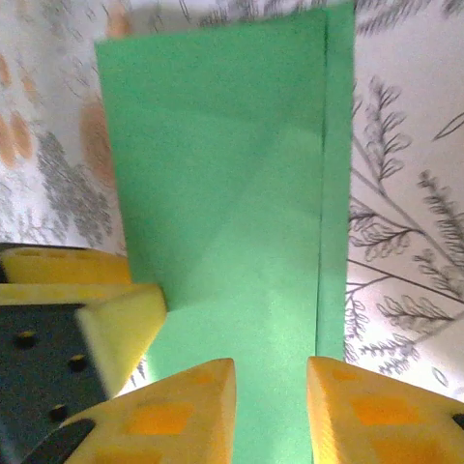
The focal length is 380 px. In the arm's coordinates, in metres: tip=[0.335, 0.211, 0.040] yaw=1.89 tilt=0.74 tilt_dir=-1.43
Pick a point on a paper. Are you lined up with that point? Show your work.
Paper: at (225, 174)
Where the gripper would land if it went straight down: (333, 326)
Gap right in the image ≈ -0.039 m
Gap up in the image ≈ 0.042 m
Image right, in the arm's axes = (cos(yaw), sin(yaw)) = (cos(1.89), sin(1.89)) = (-0.314, 0.949)
Image up, in the arm's axes = (-sin(yaw), cos(yaw)) = (-0.949, -0.314)
Move = gap right × image right + gap up × image up = -0.039 × (-0.314, 0.949) + 0.042 × (-0.949, -0.314) = (-0.028, -0.050) m
Goal = tip + move = (0.335, 0.211) + (-0.028, -0.050) = (0.307, 0.161) m
Length of the move = √((-0.028)² + (-0.050)²) = 0.057 m
Lined up (within 0.02 m)? 0.057 ≥ 0.02, so no
